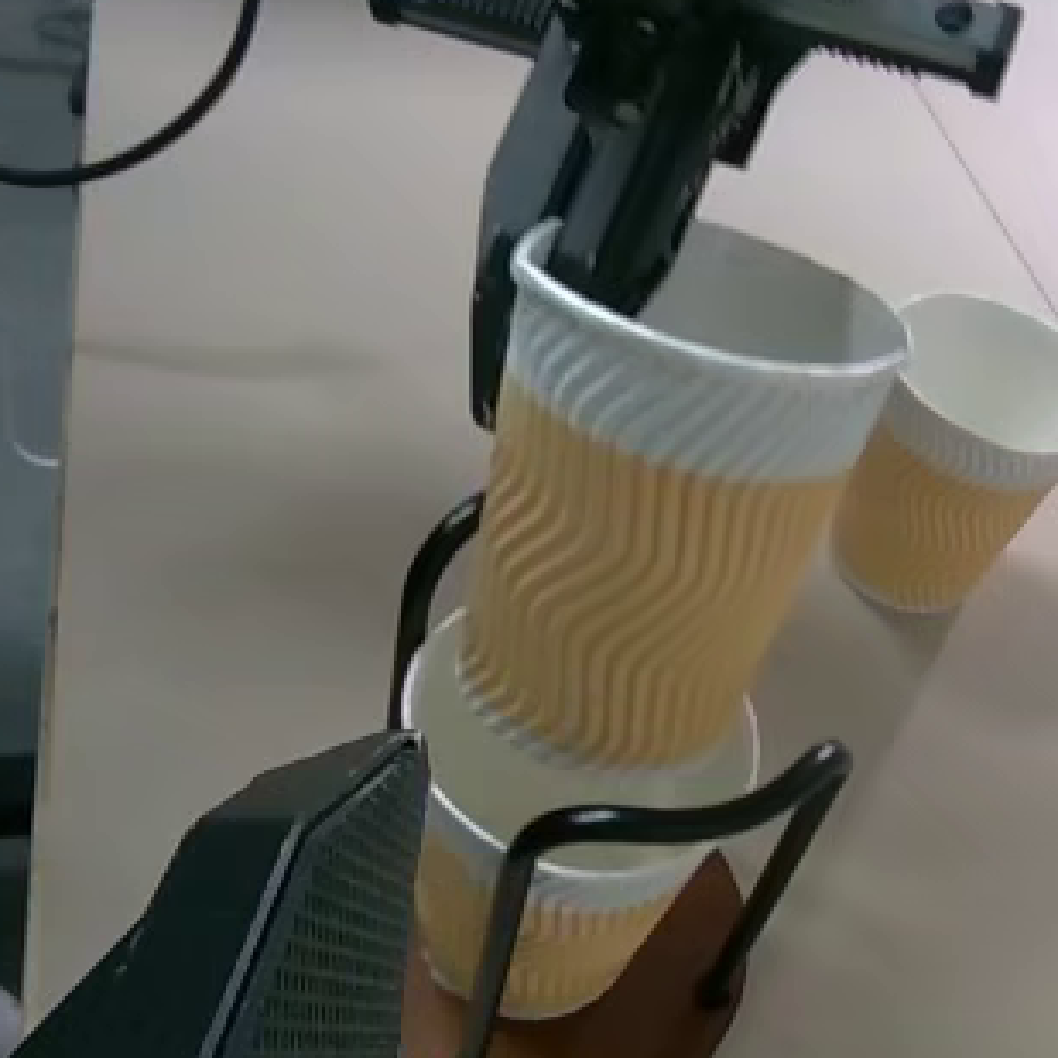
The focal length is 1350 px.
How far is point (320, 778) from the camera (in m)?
0.089
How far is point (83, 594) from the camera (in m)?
0.379
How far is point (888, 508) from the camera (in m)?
0.414
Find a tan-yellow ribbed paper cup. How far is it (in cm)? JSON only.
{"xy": [998, 402], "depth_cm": 43.1}
